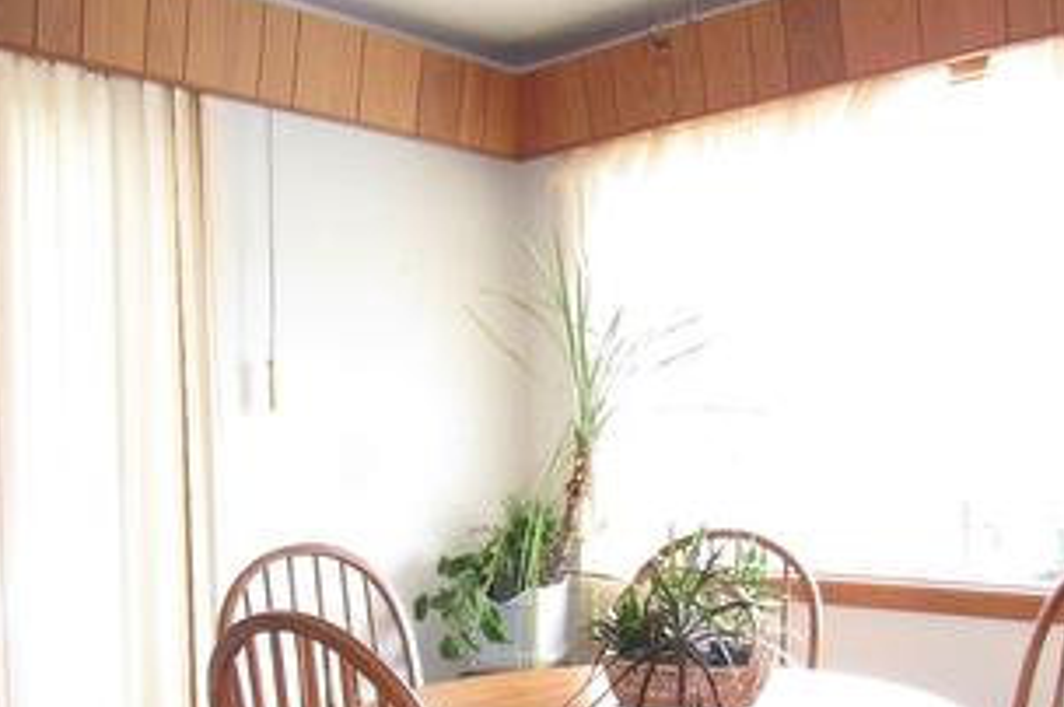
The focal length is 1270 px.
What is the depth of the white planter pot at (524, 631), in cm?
340.0
